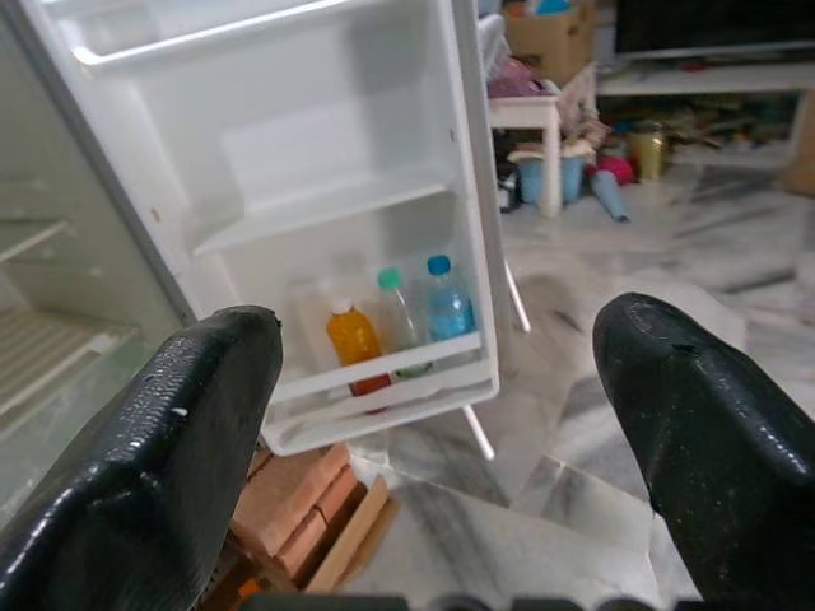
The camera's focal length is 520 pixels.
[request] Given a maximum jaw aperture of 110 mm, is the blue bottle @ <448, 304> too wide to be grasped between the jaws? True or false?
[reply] False
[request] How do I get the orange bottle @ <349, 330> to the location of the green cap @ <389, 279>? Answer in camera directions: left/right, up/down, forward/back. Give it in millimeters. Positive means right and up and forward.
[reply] (55, 67, -34)
